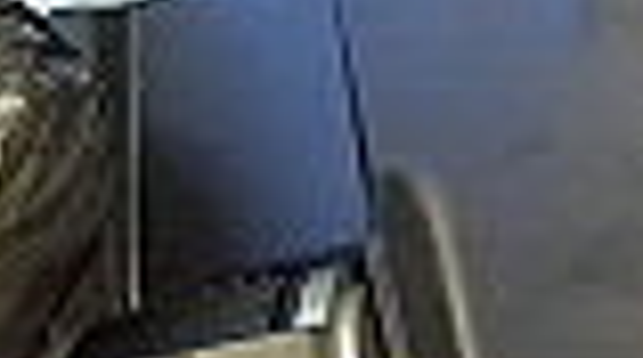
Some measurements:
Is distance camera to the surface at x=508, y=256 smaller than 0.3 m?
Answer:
no
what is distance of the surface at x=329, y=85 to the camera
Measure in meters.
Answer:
0.468 m
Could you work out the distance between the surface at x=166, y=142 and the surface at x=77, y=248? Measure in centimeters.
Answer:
13.7 cm
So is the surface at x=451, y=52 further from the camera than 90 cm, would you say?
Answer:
no
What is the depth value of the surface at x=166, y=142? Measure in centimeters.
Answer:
51.2 cm
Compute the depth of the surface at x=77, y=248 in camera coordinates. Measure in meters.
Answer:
0.392 m
